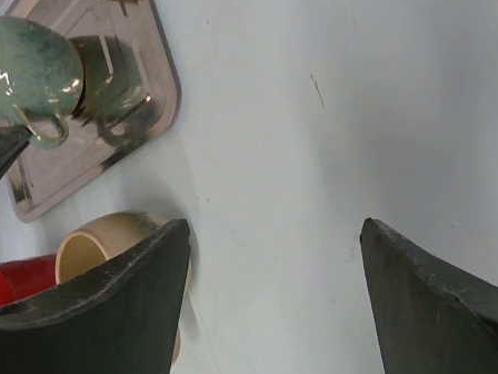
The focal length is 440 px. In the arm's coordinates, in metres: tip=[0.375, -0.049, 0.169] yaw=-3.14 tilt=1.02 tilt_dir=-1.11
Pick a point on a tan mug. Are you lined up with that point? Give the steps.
Tan mug: pixel (111, 234)
Going straight down, the gripper lands at: (420, 200)
Gap right in the image ≈ -0.217 m
Gap up in the image ≈ -0.031 m
Image right, in the arm's axes = (cos(yaw), sin(yaw)) = (cos(-3.14), sin(-3.14)) = (-1.000, -0.002)
Image up, in the arm's axes = (-sin(yaw), cos(yaw)) = (0.002, -1.000)
Move = gap right × image right + gap up × image up = -0.217 × (-1.000, -0.002) + (-0.031) × (0.002, -1.000) = (0.217, 0.031) m
New position = tip + move = (0.375, -0.049) + (0.217, 0.031) = (0.592, -0.018) m
Length of the move = √(0.217² + 0.031²) = 0.219 m
Lined up (within 0.02 m)? 0.219 ≥ 0.02, so no
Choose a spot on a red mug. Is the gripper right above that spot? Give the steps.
Red mug: pixel (8, 282)
Going straight down, the gripper lands at: (420, 200)
Gap right in the image ≈ -0.388 m
Gap up in the image ≈ -0.093 m
Image right, in the arm's axes = (cos(yaw), sin(yaw)) = (cos(-3.14), sin(-3.14)) = (-1.000, -0.002)
Image up, in the arm's axes = (-sin(yaw), cos(yaw)) = (0.002, -1.000)
Move = gap right × image right + gap up × image up = -0.388 × (-1.000, -0.002) + (-0.093) × (0.002, -1.000) = (0.388, 0.094) m
New position = tip + move = (0.375, -0.049) + (0.388, 0.094) = (0.763, 0.045) m
Length of the move = √(0.388² + 0.094²) = 0.399 m
Lined up (within 0.02 m)? 0.399 ≥ 0.02, so no
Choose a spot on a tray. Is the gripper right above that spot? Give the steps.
Tray: pixel (123, 30)
Going straight down, the gripper lands at: (420, 200)
Gap right in the image ≈ -0.291 m
Gap up in the image ≈ 0.157 m
Image right, in the arm's axes = (cos(yaw), sin(yaw)) = (cos(-3.14), sin(-3.14)) = (-1.000, -0.002)
Image up, in the arm's axes = (-sin(yaw), cos(yaw)) = (0.002, -1.000)
Move = gap right × image right + gap up × image up = -0.291 × (-1.000, -0.002) + 0.157 × (0.002, -1.000) = (0.291, -0.156) m
New position = tip + move = (0.375, -0.049) + (0.291, -0.156) = (0.666, -0.205) m
Length of the move = √(0.291² + (-0.156)²) = 0.330 m
Lined up (within 0.02 m)? 0.330 ≥ 0.02, so no
